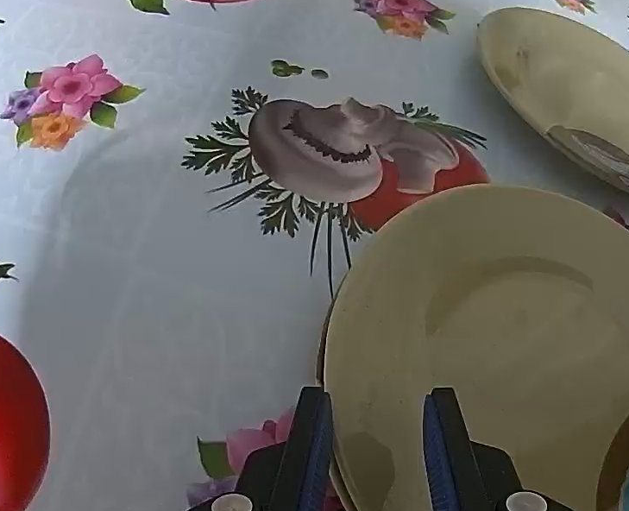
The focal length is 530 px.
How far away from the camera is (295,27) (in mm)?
246

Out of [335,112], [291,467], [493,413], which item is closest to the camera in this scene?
[291,467]

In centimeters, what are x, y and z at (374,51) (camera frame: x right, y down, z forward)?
(2.8, -10.0, 24.6)

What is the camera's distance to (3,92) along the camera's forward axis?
195 millimetres

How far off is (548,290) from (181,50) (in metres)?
0.183

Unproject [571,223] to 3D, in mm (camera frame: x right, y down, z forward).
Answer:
(93, -12, 178)

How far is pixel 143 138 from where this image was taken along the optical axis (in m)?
0.193

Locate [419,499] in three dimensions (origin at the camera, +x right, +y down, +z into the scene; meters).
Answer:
(0.026, 0.062, 0.123)

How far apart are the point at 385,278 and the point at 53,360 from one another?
102 mm

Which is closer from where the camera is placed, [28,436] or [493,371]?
[28,436]

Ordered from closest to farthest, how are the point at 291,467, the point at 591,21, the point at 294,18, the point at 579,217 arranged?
the point at 291,467 → the point at 579,217 → the point at 294,18 → the point at 591,21

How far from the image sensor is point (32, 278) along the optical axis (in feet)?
0.515

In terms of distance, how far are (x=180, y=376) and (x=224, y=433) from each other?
21 millimetres

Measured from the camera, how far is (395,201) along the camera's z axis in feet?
0.647

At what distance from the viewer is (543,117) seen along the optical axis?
0.743ft

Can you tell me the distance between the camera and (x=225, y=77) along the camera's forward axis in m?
0.218

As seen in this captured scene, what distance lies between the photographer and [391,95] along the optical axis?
0.753 ft

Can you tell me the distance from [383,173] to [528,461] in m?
0.118

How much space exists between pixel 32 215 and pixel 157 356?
71 millimetres

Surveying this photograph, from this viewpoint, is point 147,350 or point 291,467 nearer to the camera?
point 291,467

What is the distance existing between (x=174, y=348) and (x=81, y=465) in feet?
0.149

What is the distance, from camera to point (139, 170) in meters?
0.186

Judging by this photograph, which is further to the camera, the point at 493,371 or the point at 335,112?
the point at 335,112
